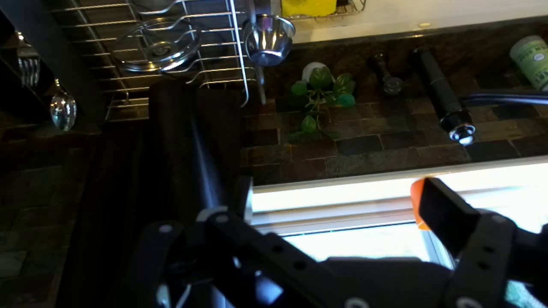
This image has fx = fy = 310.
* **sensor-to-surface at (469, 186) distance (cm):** 68.6
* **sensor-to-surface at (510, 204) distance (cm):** 71.9
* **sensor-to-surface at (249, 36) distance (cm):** 50.8
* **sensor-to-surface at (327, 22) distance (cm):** 69.7
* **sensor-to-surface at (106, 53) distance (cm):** 59.0
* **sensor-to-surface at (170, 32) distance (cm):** 55.6
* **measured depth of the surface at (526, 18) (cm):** 67.5
